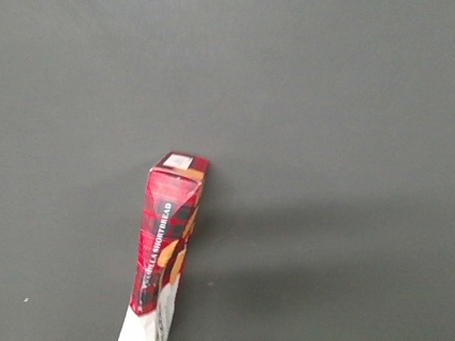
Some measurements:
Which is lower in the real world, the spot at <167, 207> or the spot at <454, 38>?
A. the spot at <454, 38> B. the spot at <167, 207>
A
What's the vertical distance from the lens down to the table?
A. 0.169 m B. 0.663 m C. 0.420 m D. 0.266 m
C
